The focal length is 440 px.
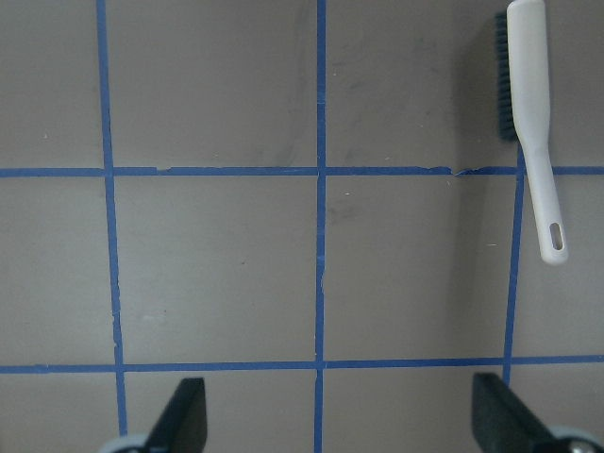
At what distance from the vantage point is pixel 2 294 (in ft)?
1.702

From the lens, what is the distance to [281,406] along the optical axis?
0.553 metres

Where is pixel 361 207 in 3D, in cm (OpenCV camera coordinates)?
(6.5, -2.0, 52.2)

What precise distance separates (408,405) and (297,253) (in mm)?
245

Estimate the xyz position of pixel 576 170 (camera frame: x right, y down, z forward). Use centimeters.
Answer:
(32.5, -6.4, 52.6)

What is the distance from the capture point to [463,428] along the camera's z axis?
56.7cm

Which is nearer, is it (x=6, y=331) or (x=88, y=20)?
(x=88, y=20)

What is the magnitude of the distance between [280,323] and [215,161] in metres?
0.210

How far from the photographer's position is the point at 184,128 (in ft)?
1.639

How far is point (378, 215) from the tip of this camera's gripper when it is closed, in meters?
0.378

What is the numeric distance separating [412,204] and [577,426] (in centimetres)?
37.5

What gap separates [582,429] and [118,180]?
0.672 meters

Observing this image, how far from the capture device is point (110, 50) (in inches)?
19.03

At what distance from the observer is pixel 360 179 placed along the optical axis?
20.35 inches

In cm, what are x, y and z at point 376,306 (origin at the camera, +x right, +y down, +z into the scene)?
(8.5, 10.2, 54.0)

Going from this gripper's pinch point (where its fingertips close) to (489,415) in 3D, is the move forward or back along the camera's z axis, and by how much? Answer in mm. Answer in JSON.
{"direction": "back", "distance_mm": 28}

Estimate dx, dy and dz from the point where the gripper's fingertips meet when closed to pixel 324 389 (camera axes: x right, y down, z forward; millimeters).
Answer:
(10, 150, 393)

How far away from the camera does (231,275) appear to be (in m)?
0.527

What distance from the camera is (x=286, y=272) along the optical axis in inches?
20.83

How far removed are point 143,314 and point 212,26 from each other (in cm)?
34.5

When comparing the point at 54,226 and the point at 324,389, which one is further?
the point at 324,389

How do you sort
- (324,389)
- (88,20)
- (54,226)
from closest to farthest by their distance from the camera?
1. (88,20)
2. (54,226)
3. (324,389)

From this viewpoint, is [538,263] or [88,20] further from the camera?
[538,263]

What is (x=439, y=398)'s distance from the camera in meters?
0.560

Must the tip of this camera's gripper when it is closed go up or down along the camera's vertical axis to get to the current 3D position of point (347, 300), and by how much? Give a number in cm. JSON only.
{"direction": "down", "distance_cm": 3.5}

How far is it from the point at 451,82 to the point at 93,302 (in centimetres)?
49.7

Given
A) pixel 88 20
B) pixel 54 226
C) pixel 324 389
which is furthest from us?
pixel 324 389
